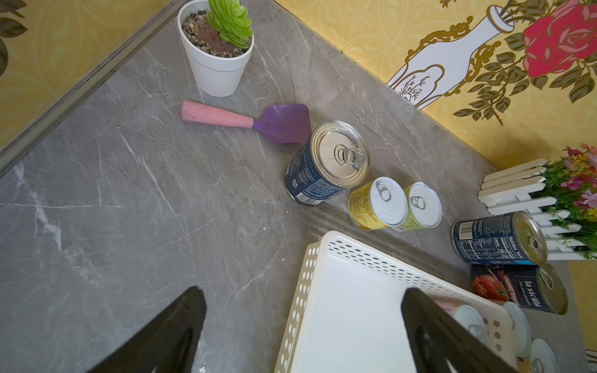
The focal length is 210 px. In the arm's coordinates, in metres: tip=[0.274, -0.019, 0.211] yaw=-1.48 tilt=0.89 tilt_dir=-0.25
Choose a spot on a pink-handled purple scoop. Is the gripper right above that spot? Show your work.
Pink-handled purple scoop: pixel (283, 123)
Where the gripper would land: (241, 275)
Gap right in the image ~ 0.048 m
Gap up in the image ~ 0.225 m
Image right, in the arm's axes = (cos(yaw), sin(yaw)) = (cos(-1.48), sin(-1.48)) = (0.091, -0.996)
Image up, in the arm's axes = (-sin(yaw), cos(yaw)) = (0.996, 0.091)
Move = gap right * image right + gap up * image up = 0.048 * (0.091, -0.996) + 0.225 * (0.996, 0.091) = (0.228, -0.027) m
New position = tip + move = (0.274, -0.019) + (0.228, -0.027) = (0.502, -0.046) m
Distance to move = sqrt(0.228**2 + (-0.027)**2) = 0.230 m
Lined up (within 0.02 m)? 0.230 >= 0.02, so no
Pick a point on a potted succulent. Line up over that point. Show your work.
Potted succulent: pixel (214, 22)
Where the gripper would land: (241, 275)
Gap right in the image ~ -0.069 m
Gap up in the image ~ 0.267 m
Image right, in the arm's axes = (cos(yaw), sin(yaw)) = (cos(-1.48), sin(-1.48)) = (0.091, -0.996)
Image up, in the arm's axes = (-sin(yaw), cos(yaw)) = (0.996, 0.091)
Move = gap right * image right + gap up * image up = -0.069 * (0.091, -0.996) + 0.267 * (0.996, 0.091) = (0.260, 0.093) m
New position = tip + move = (0.274, -0.019) + (0.260, 0.093) = (0.534, 0.074) m
Distance to move = sqrt(0.260**2 + 0.093**2) = 0.276 m
Lined up before moving (within 0.02 m)? 0.276 >= 0.02, so no
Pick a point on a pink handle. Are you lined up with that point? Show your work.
Pink handle: pixel (196, 112)
Where the gripper would land: (241, 275)
Gap right in the image ~ -0.082 m
Gap up in the image ~ 0.197 m
Image right, in the arm's axes = (cos(yaw), sin(yaw)) = (cos(-1.48), sin(-1.48)) = (0.091, -0.996)
Image up, in the arm's axes = (-sin(yaw), cos(yaw)) = (0.996, 0.091)
Move = gap right * image right + gap up * image up = -0.082 * (0.091, -0.996) + 0.197 * (0.996, 0.091) = (0.189, 0.100) m
New position = tip + move = (0.274, -0.019) + (0.189, 0.100) = (0.463, 0.081) m
Distance to move = sqrt(0.189**2 + 0.100**2) = 0.214 m
Lined up (within 0.02 m)? 0.214 >= 0.02, so no
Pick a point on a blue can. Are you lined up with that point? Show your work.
Blue can: pixel (504, 238)
Where the gripper would land: (241, 275)
Gap right in the image ~ 0.427 m
Gap up in the image ~ 0.046 m
Image right, in the arm's axes = (cos(yaw), sin(yaw)) = (cos(-1.48), sin(-1.48)) = (0.091, -0.996)
Image up, in the arm's axes = (-sin(yaw), cos(yaw)) = (0.996, 0.091)
Move = gap right * image right + gap up * image up = 0.427 * (0.091, -0.996) + 0.046 * (0.996, 0.091) = (0.085, -0.421) m
New position = tip + move = (0.274, -0.019) + (0.085, -0.421) = (0.359, -0.440) m
Distance to move = sqrt(0.085**2 + (-0.421)**2) = 0.429 m
Lined up (within 0.02 m)? 0.429 >= 0.02, so no
